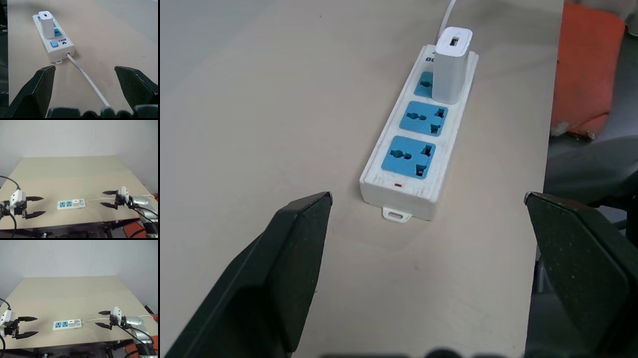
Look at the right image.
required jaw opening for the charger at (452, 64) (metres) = 0.024
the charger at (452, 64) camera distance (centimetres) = 21.6
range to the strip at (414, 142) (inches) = 8.7
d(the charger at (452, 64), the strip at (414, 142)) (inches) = 2.5
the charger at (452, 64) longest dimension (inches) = 2.3
